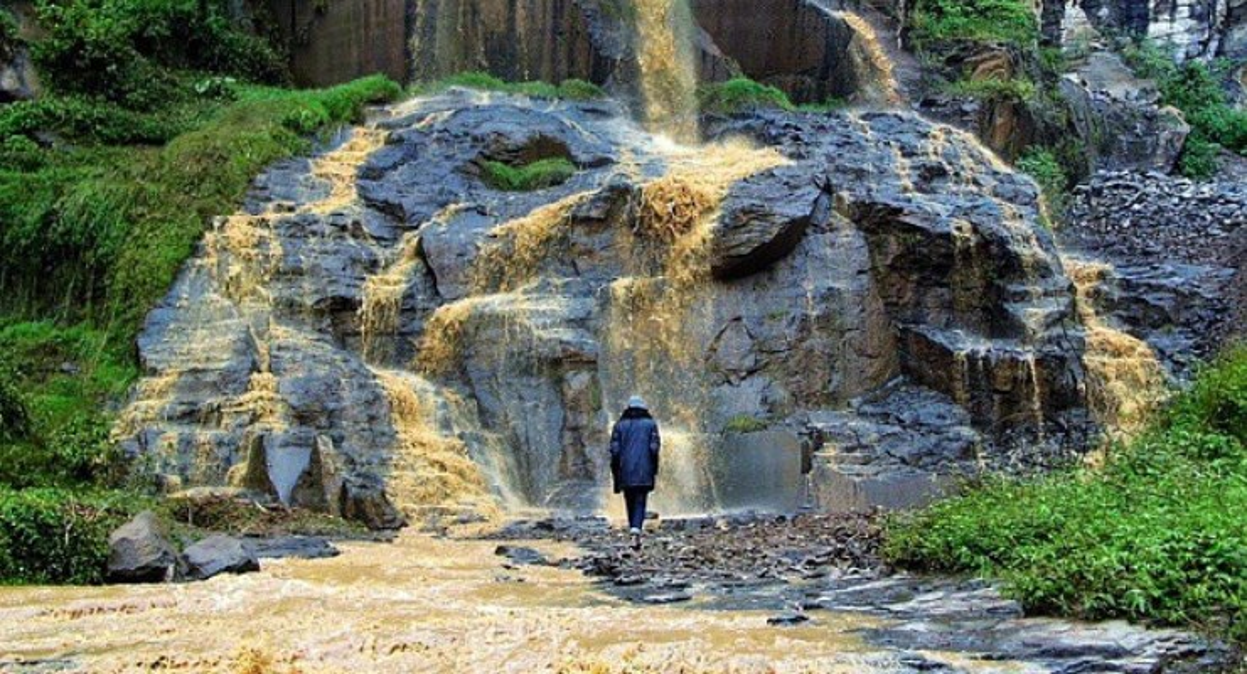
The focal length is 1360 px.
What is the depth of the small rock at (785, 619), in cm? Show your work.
Edge pixels: (766, 622), (808, 616)
Real span ≈ 25.8 cm
Span in the image = √((808 - 766)² + (622 - 616)²) = 42 px
Distance = focal length × real span / span in the image = 1360 × 25.8 / 42 = 835.4 cm
